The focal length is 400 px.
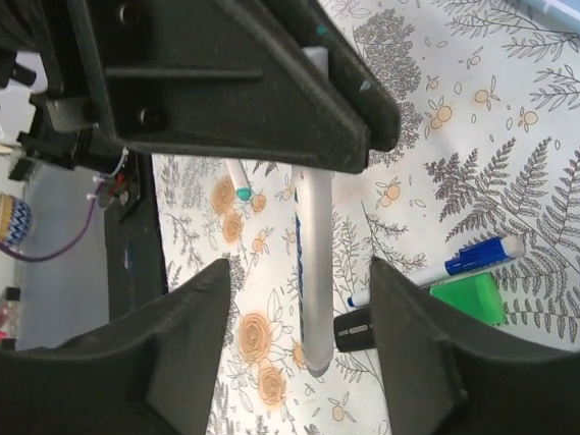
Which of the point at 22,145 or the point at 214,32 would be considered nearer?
the point at 214,32

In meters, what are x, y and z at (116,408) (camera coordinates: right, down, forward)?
(-0.026, 0.029, 0.061)

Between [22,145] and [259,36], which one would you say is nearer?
[259,36]

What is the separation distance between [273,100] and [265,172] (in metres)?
0.259

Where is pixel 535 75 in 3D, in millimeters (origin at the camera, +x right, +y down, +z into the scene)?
(139, -80, 219)

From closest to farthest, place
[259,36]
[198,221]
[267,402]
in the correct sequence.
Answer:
1. [259,36]
2. [267,402]
3. [198,221]

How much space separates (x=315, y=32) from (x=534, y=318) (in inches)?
6.84

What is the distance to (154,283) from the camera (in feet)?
1.505

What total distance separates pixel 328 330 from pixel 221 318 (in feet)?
0.126

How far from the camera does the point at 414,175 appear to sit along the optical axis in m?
0.259

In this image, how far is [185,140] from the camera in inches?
5.00

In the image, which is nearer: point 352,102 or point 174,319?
point 174,319

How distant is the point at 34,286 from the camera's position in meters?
0.778

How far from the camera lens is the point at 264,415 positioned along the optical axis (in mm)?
302

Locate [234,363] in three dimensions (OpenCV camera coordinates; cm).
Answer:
(-4.6, 12.2, 33.8)

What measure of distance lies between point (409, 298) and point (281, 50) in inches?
2.79

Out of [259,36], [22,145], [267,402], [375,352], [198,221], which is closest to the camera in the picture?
[259,36]

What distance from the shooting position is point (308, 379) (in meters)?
0.282

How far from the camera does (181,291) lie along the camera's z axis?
0.355ft

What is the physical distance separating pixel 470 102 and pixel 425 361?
21.0 centimetres

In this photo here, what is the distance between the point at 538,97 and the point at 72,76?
0.742 feet

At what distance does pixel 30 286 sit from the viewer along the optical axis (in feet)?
2.622

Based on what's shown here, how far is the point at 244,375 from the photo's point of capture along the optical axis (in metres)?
0.327
